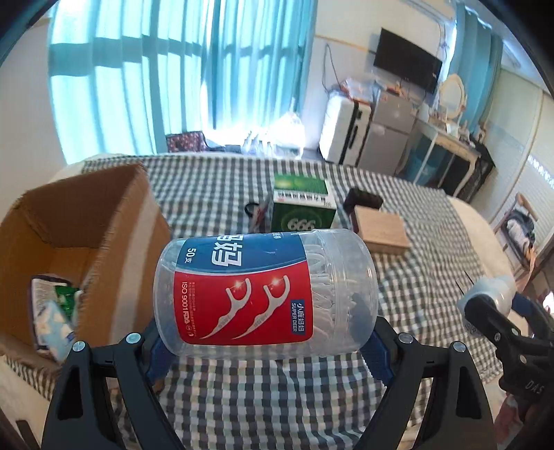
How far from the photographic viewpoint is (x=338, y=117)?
4.222 ft

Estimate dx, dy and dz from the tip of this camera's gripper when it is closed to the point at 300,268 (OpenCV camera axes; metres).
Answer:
(0.012, -0.023, -0.053)

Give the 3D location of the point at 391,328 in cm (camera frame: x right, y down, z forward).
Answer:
(5.5, 4.0, 7.7)

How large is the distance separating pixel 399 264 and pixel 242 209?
0.900 ft

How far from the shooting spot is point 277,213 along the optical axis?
0.904ft

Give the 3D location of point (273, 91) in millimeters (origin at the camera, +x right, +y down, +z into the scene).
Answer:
(42, -1258, 1526)

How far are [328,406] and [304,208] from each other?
0.789 feet

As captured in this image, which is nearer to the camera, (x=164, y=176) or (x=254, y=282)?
(x=254, y=282)

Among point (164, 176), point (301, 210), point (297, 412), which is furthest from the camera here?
point (164, 176)

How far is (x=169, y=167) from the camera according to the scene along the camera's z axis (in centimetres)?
40.2

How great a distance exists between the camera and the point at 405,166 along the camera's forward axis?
1696 mm

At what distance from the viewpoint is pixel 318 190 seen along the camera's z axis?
289 millimetres

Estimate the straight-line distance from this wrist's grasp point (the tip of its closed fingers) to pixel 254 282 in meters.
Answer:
0.059

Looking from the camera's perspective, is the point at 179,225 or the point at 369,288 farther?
the point at 179,225

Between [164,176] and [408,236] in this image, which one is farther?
[164,176]

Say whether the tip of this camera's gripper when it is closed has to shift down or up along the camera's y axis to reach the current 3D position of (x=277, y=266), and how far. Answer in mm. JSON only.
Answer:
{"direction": "up", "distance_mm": 24}

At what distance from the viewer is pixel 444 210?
0.417m

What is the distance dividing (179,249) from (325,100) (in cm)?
190.1

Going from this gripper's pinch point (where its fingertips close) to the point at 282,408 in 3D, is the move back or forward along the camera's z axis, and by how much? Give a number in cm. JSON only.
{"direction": "forward", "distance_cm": 3.3}

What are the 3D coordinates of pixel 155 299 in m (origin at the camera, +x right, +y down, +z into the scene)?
(-0.044, 0.024, 0.072)

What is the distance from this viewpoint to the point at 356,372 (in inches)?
7.71

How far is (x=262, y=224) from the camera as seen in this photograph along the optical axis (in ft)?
0.978

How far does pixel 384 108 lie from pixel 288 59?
871 mm

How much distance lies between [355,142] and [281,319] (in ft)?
5.447

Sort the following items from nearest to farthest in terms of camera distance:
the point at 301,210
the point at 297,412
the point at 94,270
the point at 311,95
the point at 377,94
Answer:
the point at 94,270 → the point at 297,412 → the point at 301,210 → the point at 377,94 → the point at 311,95

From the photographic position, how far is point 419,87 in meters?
1.179

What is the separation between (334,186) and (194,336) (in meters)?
0.406
